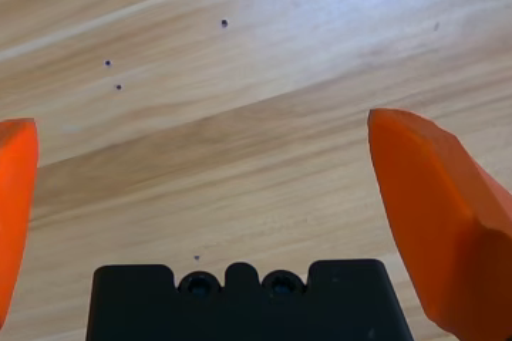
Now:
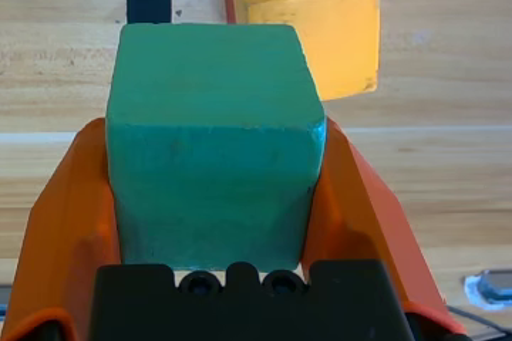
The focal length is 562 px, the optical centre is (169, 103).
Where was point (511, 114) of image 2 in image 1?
out of view
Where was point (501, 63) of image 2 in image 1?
out of view
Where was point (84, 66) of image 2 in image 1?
out of view
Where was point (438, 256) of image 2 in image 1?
out of view
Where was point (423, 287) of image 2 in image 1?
on the gripper
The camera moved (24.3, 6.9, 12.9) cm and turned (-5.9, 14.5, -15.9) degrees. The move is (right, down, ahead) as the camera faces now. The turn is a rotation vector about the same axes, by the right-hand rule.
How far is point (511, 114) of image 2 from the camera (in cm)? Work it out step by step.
Same point in image 1: out of view, so can't triangulate
Estimated depth ≈ 28.9 cm
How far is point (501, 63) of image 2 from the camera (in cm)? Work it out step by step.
Same point in image 1: out of view, so can't triangulate
Estimated depth ≈ 27.2 cm
